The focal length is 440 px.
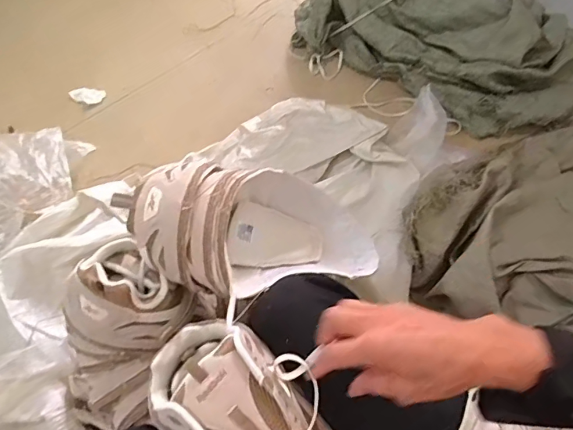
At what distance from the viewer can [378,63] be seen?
3.869 ft

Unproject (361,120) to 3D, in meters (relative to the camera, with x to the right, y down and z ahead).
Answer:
(0.175, -0.219, 1.017)

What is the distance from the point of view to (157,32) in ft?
4.531

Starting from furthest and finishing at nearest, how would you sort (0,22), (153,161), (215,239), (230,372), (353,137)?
(0,22)
(153,161)
(353,137)
(215,239)
(230,372)

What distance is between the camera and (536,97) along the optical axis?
3.341 feet

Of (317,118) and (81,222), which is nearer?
(81,222)

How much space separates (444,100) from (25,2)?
162.3 cm

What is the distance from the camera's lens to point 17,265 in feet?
2.649

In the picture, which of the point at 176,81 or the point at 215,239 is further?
the point at 176,81

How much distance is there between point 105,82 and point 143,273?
96.7cm

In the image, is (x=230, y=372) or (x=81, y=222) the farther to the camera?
(x=81, y=222)

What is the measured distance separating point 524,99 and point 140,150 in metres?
0.940

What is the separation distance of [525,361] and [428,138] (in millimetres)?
765

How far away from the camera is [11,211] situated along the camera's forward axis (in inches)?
36.17

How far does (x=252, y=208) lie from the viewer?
0.561 m

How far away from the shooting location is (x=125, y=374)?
0.519 meters

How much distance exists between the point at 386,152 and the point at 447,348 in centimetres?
68.2

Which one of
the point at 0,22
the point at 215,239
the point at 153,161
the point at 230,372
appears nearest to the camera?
the point at 230,372

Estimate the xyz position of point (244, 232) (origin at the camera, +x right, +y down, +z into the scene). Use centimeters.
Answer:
(-5.1, 2.2, 54.3)

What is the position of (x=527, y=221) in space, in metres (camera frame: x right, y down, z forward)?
(0.463, 0.013, 0.841)

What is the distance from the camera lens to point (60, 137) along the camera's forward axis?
44.29 inches

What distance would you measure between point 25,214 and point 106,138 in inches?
11.63

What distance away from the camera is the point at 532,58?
3.520 ft
